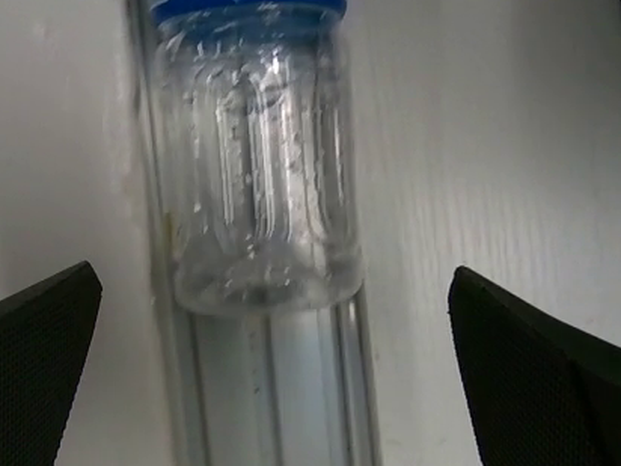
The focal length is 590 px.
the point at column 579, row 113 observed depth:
22.2cm
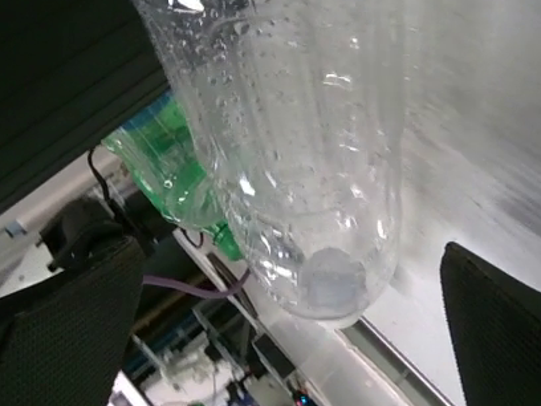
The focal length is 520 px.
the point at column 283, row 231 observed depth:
16.1cm
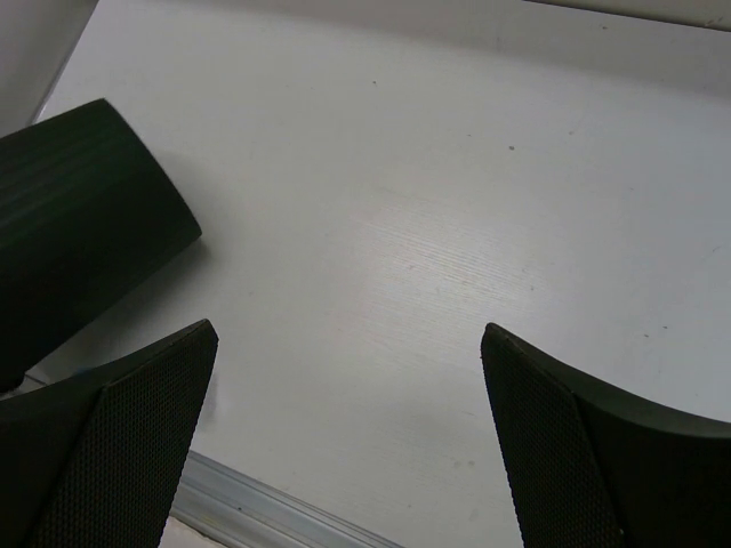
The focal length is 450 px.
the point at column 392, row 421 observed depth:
50.6cm
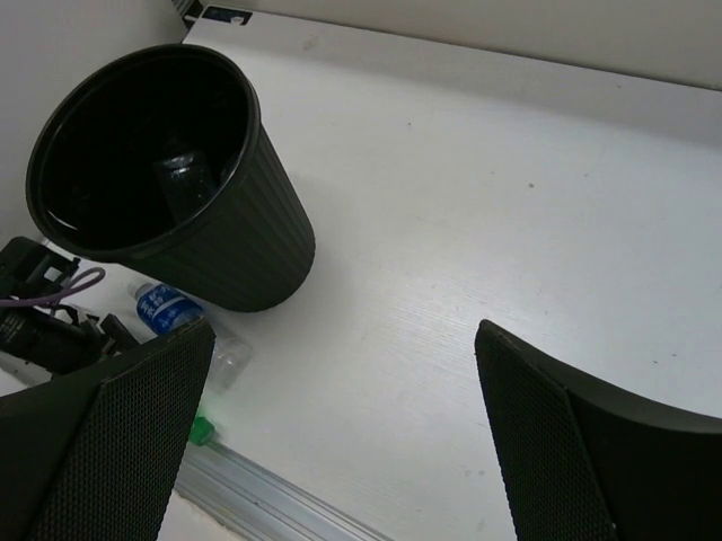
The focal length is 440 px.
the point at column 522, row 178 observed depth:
61.1cm
